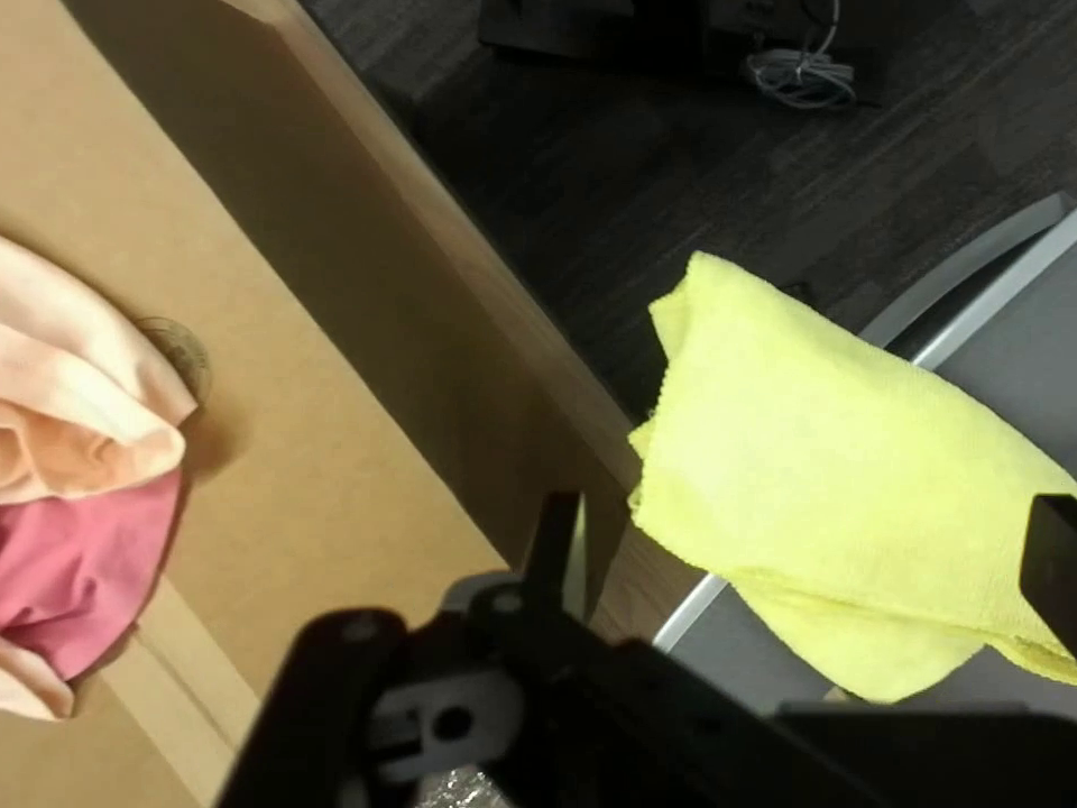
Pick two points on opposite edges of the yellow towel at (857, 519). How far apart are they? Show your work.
Physical size ≈ 10.6 cm
Endpoints: (778, 637), (950, 383)
Size in the image = √((950 - 778)² + (637 - 383)²) = 307 px
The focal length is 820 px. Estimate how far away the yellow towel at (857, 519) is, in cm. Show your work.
Depth = focal length · physical size / size in the image = 820 · 10.6 / 307 = 28.3 cm
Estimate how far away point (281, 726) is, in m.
0.090
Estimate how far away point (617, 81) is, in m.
1.328
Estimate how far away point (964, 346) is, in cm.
27.5
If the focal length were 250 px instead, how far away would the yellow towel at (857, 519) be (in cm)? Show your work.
Depth = focal length · physical size / size in the image = 250 · 10.6 / 307 = 8.6 cm
